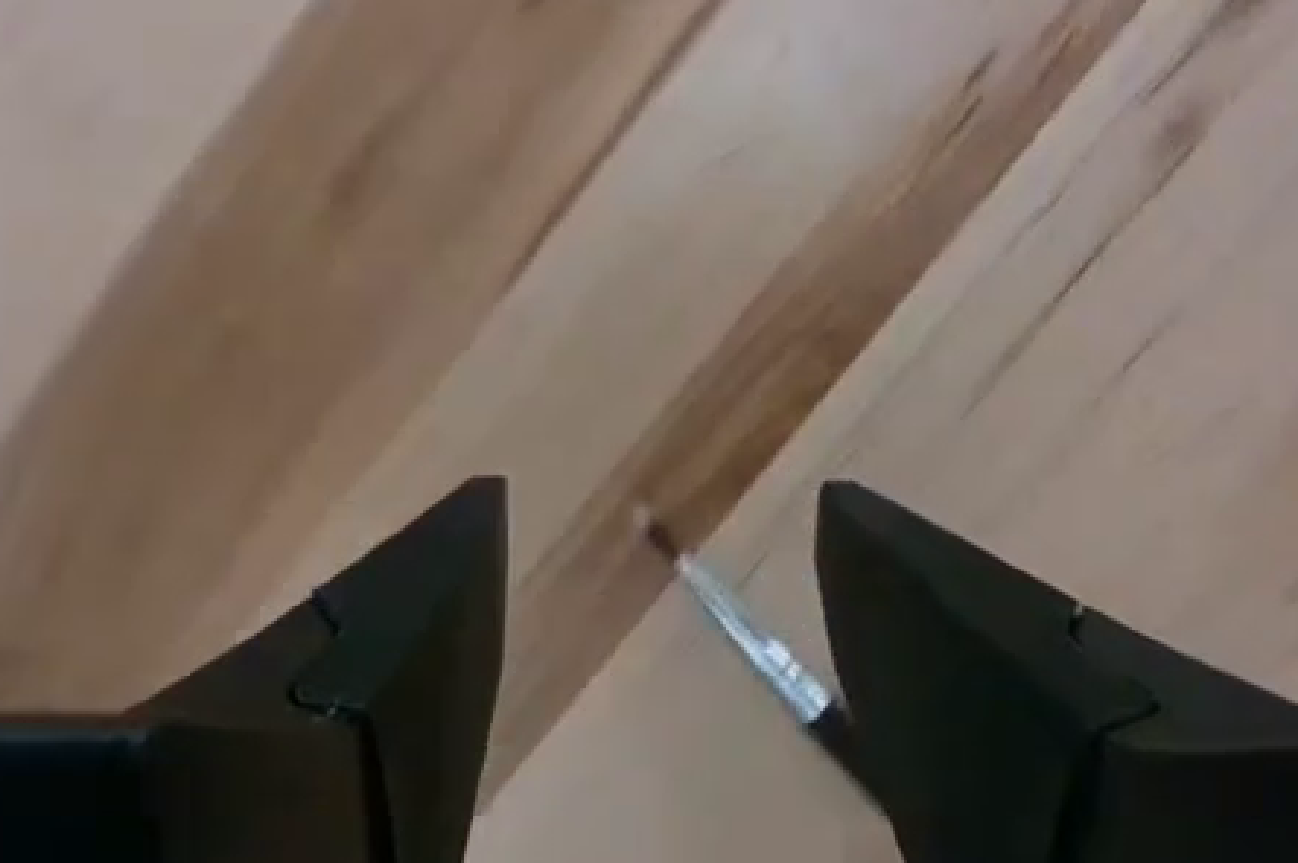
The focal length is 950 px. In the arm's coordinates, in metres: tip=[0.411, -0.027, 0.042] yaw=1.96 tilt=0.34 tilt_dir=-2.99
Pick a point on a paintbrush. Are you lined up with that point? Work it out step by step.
Paintbrush: at (818, 709)
Spot straight below the gripper: (625, 499)
Gap right in the image ~ 0.029 m
Gap up in the image ~ -0.032 m
Image right, in the arm's axes = (cos(yaw), sin(yaw)) = (cos(1.96), sin(1.96)) = (-0.379, 0.925)
Image up, in the arm's axes = (-sin(yaw), cos(yaw)) = (-0.925, -0.379)
Move = gap right * image right + gap up * image up = 0.029 * (-0.379, 0.925) + (-0.032) * (-0.925, -0.379) = (0.019, 0.039) m
Target = tip + move = (0.411, -0.027) + (0.019, 0.039) = (0.430, 0.012) m
Distance to move = sqrt(0.019**2 + 0.039**2) = 0.043 m
Lined up (within 0.02 m)? 0.043 >= 0.02, so no
